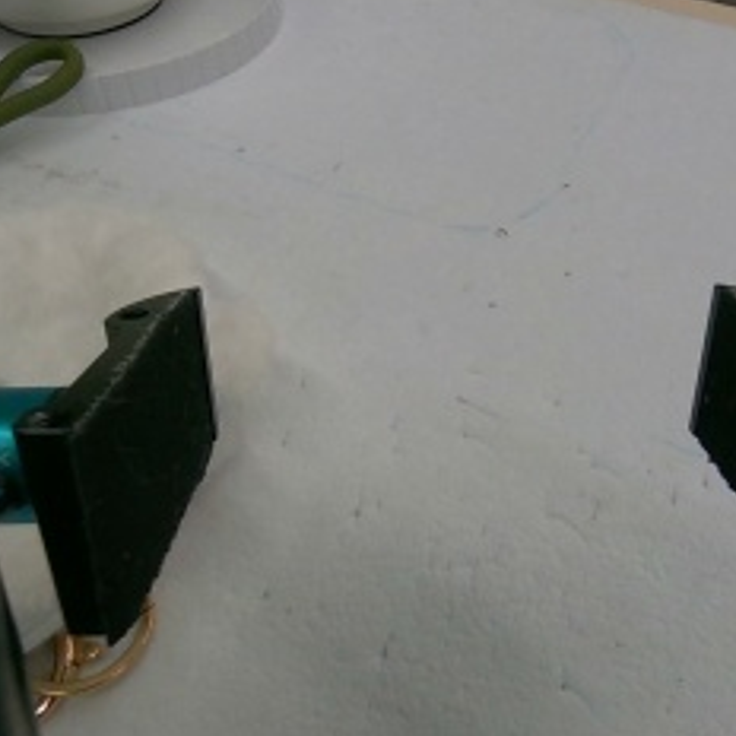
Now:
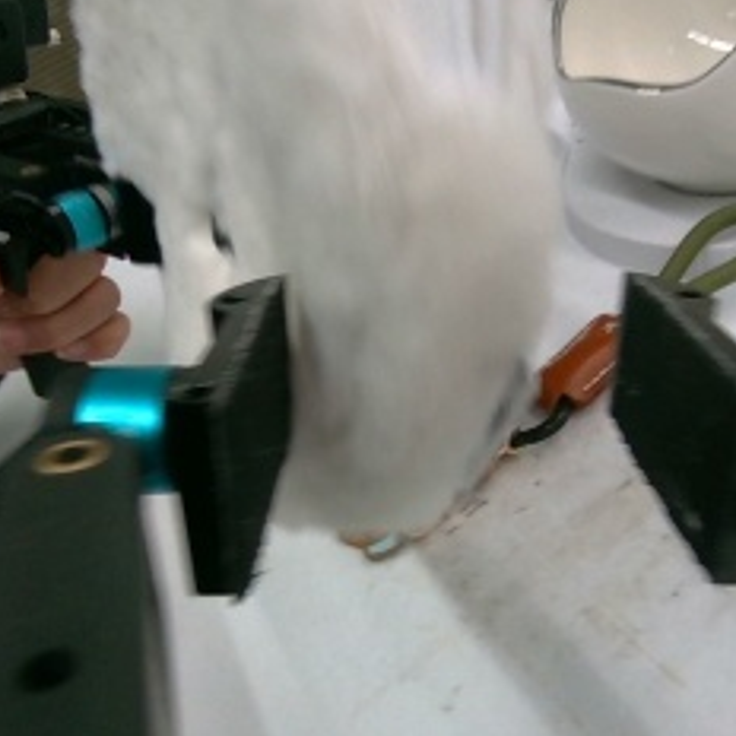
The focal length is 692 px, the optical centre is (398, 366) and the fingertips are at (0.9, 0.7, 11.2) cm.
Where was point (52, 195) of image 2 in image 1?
out of view
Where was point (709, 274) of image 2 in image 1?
[5, 102]
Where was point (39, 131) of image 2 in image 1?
out of view
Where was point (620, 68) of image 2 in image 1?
out of view
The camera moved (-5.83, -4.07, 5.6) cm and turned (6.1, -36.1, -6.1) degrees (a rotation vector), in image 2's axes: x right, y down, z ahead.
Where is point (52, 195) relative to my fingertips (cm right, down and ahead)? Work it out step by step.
In image 1: out of view, so can't triangulate
Estimated depth ≈ 20.1 cm
Right of the camera = (x - centre x) · depth / focal length = (52 - 398) · 20.1 / 692 = -10.1 cm
Down from the camera = (y - centre y) · depth / focal length = (195 - 366) · 20.1 / 692 = -5.0 cm
From the fingertips = (right, down, depth) - fingertips = (-10.1, -5.0, 20.1) - (0.9, 0.7, 11.2) = (-11.0, -5.7, 8.9) cm
Between the fingers? no
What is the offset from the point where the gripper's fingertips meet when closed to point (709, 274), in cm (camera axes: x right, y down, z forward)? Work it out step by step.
In image 1: (5, 102)
Lens distortion: small
With the camera's turn undone = (5, 102) rotated by (-6.1, 36.1, 6.1) degrees = (502, 197)
Disparity in x = 502 - 709 = -207 px
Pixels from centre = 502 - 398 = 104 px
Depth = (focal length · move right - pixels from centre · move ahead) / disparity = (692 · (-5.83) - 104 · 5.6) / (-207) = (-4034.36 - 582.4) / (-207) = -4616.76 / (-207) = 22.3 cm
Right of the camera = (x - centre x) · depth / focal length = (709 - 398) · 22.3 / 692 = 10.0 cm
Down from the camera = (y - centre y) · depth / focal length = (274 - 366) · 22.3 / 692 = -3.0 cm
From the fingertips = (right, down, depth) - fingertips = (10.0, -3.0, 22.3) - (0.9, 0.7, 11.2) = (9.1, -3.7, 11.1) cm
Between the fingers? no
